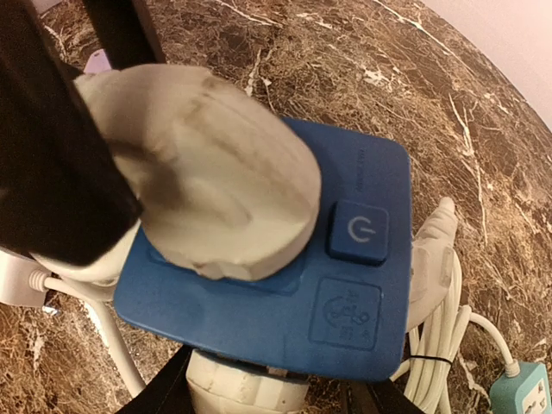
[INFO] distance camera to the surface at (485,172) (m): 0.24
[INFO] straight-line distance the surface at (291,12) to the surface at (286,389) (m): 0.36
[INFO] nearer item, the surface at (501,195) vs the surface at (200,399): surface at (200,399)
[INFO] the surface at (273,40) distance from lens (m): 0.27
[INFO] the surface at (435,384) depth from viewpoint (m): 0.14
